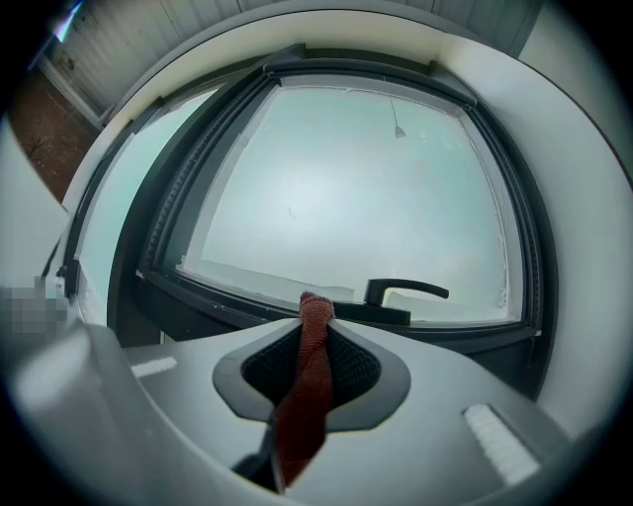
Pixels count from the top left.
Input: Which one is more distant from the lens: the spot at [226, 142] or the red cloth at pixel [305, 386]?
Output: spot at [226, 142]
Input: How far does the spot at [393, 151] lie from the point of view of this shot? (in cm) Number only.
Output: 30.4
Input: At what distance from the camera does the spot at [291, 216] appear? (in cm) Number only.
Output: 27.5
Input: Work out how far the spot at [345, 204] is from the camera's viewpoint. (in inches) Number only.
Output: 10.8
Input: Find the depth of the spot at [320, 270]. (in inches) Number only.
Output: 9.7
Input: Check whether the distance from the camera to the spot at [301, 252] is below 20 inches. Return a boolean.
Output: True
